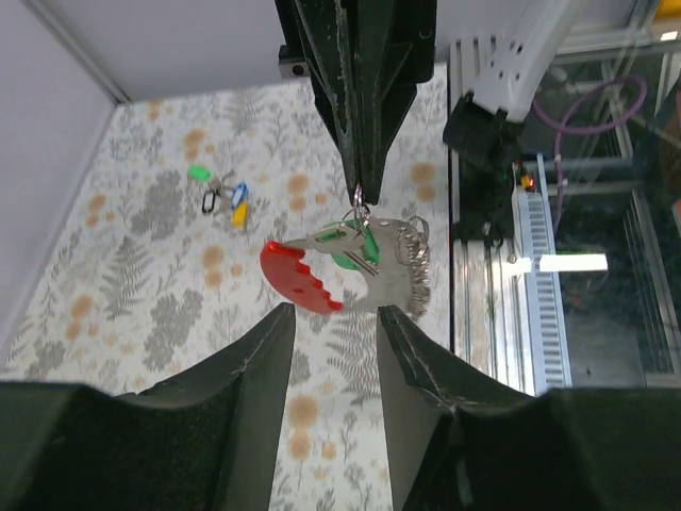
The range from the camera to the spot at pixel (298, 471) is 49.2 cm.
The depth of the spot at pixel (80, 367) is 62.6 cm.
A straight line from the spot at pixel (528, 212) to the spot at pixel (111, 365) would be 64.7 cm long.
The range from the camera to the spot at pixel (505, 152) is 48.3 cm.
Between the spot at pixel (111, 165) and the spot at pixel (528, 212), the one more in the foreground is the spot at pixel (528, 212).
The z-distance from the camera to the spot at pixel (131, 333) is 63.3 cm.
From the lens, the spot at pixel (111, 365) is about 61.5 cm away.
